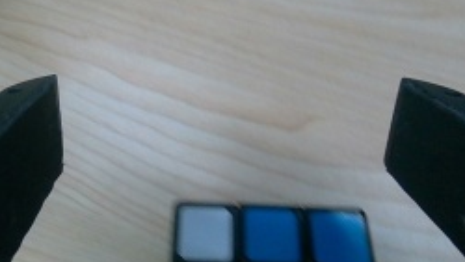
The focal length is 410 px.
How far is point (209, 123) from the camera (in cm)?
20.0
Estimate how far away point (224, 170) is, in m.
0.185
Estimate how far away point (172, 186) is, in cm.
18.2
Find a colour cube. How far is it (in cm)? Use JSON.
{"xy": [259, 253], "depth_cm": 11.0}
